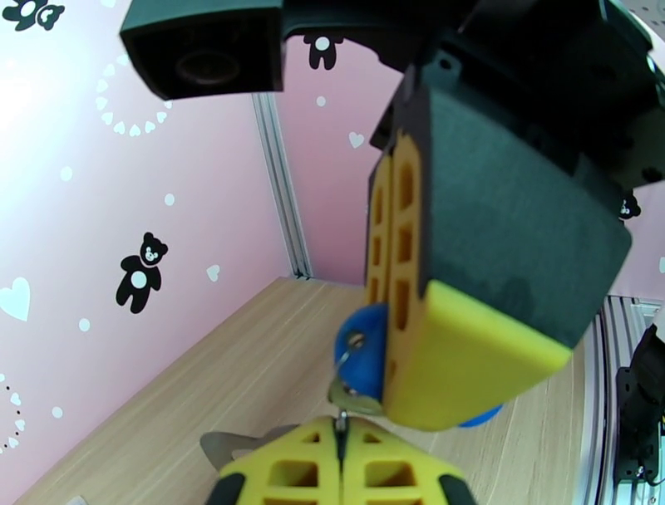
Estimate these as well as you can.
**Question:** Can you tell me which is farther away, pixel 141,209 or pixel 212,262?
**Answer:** pixel 212,262

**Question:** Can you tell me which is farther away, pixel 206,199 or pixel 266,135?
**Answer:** pixel 266,135

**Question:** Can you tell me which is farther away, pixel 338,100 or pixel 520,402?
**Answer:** pixel 338,100

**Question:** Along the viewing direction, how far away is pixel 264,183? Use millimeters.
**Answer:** 819

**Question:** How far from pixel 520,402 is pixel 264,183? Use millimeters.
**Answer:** 712

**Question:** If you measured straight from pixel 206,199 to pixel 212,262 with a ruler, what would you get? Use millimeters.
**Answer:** 132

